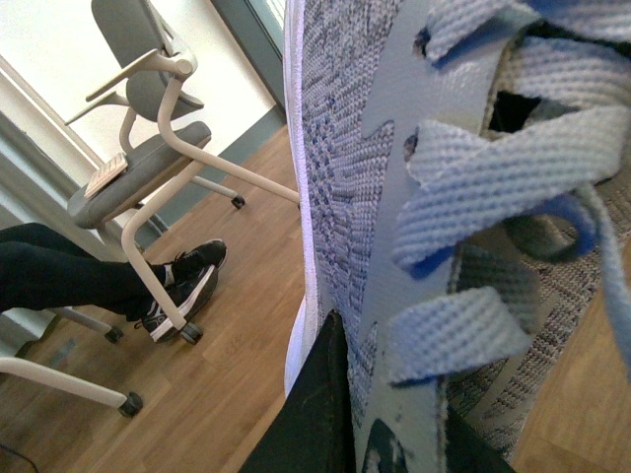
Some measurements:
Operator: Estimate how far the spot at pixel 325,193 lies from the spot at pixel 128,388 in the physical scene. (in mm) Answer in JSON.
Robot: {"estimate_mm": 1292}
Operator: How far back from the spot at pixel 316,70 is the spot at pixel 128,388 along the optical axis, in mm? Answer in JSON.
Robot: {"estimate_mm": 1074}
Operator: What depth would a depth sensor at the camera report for the spot at pixel 325,193, in mm? Answer in JSON.
Robot: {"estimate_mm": 92}
